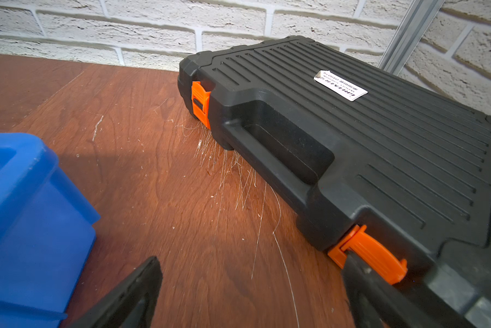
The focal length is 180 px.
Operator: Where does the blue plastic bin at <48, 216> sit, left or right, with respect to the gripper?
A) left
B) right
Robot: A) left
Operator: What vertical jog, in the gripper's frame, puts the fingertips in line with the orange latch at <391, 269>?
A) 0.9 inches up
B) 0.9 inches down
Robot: B) 0.9 inches down
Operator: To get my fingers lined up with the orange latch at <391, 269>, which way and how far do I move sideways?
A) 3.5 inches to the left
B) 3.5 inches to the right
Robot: B) 3.5 inches to the right
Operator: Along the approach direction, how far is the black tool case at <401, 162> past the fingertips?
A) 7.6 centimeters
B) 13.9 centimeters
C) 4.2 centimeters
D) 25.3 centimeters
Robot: A) 7.6 centimeters
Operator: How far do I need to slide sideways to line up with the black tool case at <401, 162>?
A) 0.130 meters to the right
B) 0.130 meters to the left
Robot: A) 0.130 meters to the right
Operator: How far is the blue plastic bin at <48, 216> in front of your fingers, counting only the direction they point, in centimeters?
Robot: 2.5 centimeters
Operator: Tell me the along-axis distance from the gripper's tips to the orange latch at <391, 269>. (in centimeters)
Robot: 1.2 centimeters
